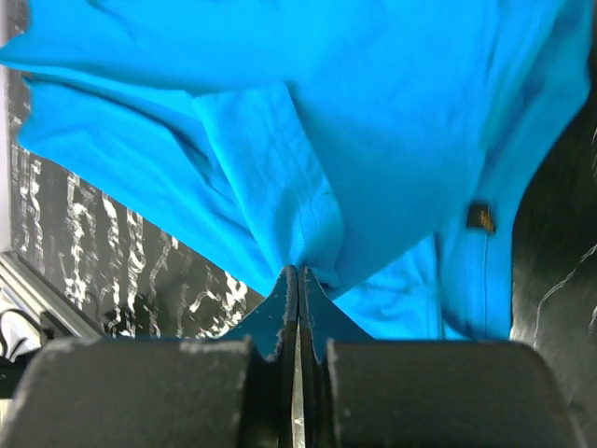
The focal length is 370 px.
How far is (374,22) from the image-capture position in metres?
0.230

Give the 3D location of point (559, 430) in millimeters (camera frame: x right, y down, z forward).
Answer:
(21, 16, 29)

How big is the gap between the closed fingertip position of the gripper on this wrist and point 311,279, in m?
0.022

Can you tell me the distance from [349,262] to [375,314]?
0.169ft

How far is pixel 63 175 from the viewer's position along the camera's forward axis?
19.72 inches

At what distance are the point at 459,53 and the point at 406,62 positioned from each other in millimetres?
31

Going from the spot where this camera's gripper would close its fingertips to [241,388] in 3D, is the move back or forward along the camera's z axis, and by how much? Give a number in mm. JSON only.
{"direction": "back", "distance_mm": 116}

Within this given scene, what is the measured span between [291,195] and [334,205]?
0.088 feet

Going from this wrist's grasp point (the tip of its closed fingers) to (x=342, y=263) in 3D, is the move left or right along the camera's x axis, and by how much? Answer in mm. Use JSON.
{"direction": "right", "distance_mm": 26}

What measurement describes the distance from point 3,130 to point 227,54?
52.3cm

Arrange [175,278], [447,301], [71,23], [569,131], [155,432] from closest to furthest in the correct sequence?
[155,432] < [569,131] < [447,301] < [175,278] < [71,23]

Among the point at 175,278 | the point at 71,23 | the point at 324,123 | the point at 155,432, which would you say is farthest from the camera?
the point at 71,23

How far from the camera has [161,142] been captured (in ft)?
1.175

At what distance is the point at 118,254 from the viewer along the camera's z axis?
44.6 centimetres

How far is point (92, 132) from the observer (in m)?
0.431

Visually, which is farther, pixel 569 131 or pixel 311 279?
pixel 569 131

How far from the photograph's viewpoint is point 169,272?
15.42 inches

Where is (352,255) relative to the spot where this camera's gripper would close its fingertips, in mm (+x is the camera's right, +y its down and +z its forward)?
(32, -3, 74)

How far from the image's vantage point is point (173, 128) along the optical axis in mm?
348

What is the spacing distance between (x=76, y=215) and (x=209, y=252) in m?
0.271

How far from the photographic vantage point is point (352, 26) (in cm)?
23.9

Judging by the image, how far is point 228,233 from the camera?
1.054ft

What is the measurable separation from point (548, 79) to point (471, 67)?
1.53 inches

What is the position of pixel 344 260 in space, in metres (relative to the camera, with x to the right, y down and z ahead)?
(0.026, 0.020, 0.221)

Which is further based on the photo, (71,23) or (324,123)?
(71,23)

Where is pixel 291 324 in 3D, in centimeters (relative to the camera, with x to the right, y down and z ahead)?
(-0.3, 2.4, 9.0)
